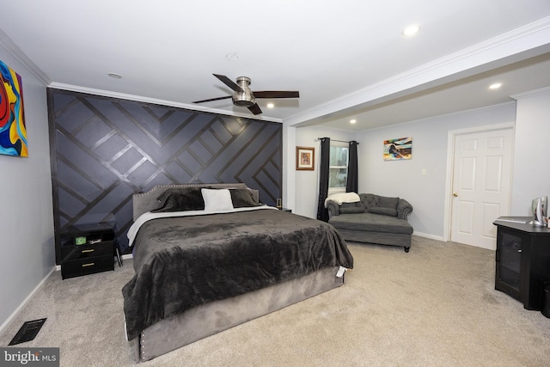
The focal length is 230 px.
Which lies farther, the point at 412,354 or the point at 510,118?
the point at 510,118

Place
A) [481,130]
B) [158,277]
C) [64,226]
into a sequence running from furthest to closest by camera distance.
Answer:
[481,130]
[64,226]
[158,277]

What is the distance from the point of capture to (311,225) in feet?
8.48

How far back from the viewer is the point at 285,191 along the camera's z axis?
16.2 ft

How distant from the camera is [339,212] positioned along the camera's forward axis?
15.2ft

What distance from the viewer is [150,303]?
160cm

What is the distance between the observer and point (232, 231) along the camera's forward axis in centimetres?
227

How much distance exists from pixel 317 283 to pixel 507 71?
316 centimetres

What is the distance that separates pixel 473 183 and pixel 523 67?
231cm

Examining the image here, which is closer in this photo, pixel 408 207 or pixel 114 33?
pixel 114 33

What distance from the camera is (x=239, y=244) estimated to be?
205cm

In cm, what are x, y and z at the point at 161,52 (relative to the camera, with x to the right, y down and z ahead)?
(-112, -130, 228)

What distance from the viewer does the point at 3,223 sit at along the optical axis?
6.44ft

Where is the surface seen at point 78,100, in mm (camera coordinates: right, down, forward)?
(-2731, -1147, 3189)

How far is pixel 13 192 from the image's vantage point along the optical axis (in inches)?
83.8

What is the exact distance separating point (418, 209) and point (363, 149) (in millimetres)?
1891

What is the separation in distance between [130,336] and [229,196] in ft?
7.60

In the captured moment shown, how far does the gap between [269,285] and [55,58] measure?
3190mm

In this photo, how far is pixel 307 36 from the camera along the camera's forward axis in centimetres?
200

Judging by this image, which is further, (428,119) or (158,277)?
(428,119)

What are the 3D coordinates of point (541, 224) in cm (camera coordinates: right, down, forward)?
(277, 43, 238)

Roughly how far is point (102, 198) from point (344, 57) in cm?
371

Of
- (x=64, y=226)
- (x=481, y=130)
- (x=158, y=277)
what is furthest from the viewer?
(x=481, y=130)
